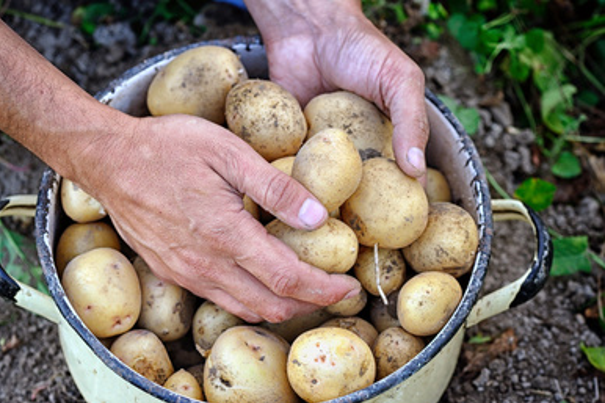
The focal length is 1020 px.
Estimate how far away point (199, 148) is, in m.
0.613
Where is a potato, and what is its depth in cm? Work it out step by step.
Position in the image: (196, 83)
Edge pixels: (148, 104), (240, 63)
Span in the image = sqrt((240 - 148)**2 + (104 - 63)**2) = 101 px
Real span ~ 6.8 cm
Distance from the camera = focal length * real span / span in the image = 1020 * 6.8 / 101 = 68.7 cm
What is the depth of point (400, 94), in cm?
66.6
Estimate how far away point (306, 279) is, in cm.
60.5
